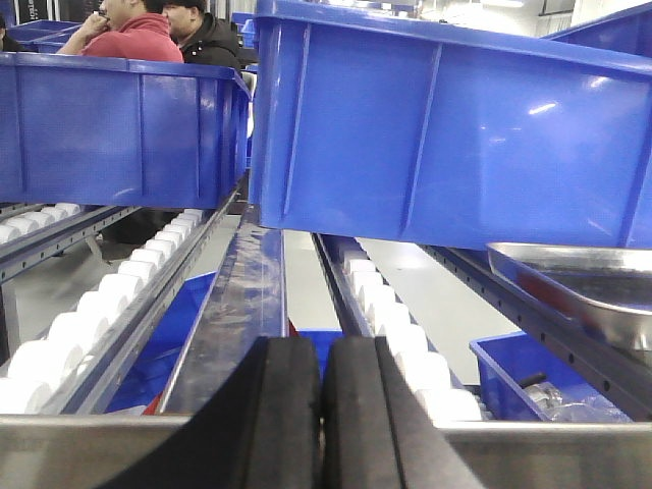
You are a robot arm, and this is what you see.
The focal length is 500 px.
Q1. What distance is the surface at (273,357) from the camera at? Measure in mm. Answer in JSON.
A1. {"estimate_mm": 92}

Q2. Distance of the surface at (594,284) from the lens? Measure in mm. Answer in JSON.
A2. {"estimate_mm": 384}

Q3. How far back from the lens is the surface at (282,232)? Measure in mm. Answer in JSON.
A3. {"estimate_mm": 431}

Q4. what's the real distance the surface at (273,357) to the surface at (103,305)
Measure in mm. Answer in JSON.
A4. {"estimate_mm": 267}

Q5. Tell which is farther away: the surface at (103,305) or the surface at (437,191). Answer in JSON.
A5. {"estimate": "surface at (437,191)"}

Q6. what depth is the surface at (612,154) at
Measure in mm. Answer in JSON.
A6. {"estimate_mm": 421}

